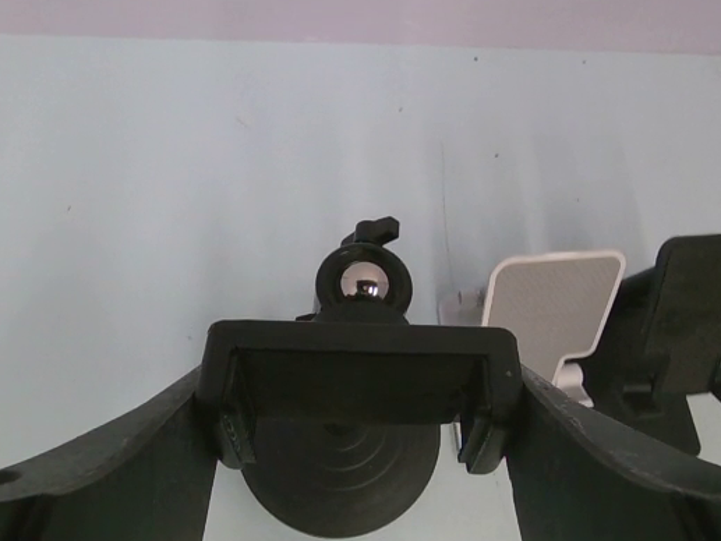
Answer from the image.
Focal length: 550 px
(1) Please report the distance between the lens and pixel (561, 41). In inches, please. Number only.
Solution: 17.1
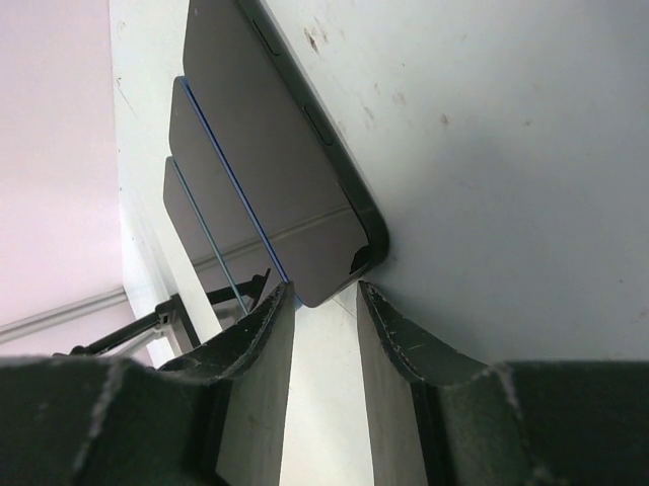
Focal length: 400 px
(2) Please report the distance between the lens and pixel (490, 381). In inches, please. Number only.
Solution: 1.4
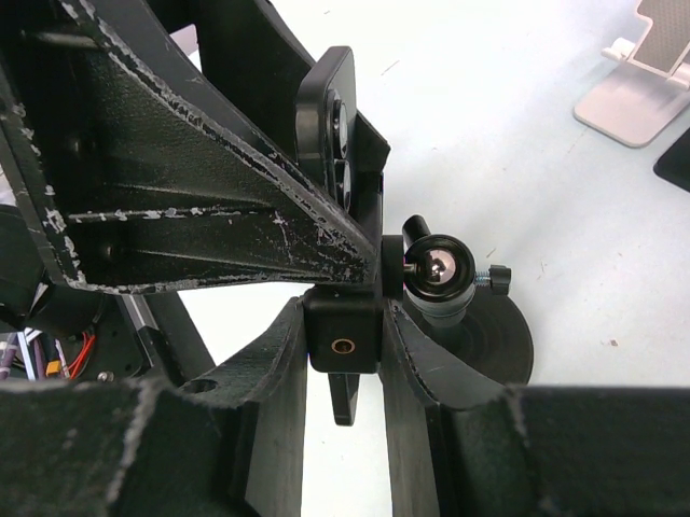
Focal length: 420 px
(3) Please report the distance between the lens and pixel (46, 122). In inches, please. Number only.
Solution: 3.5
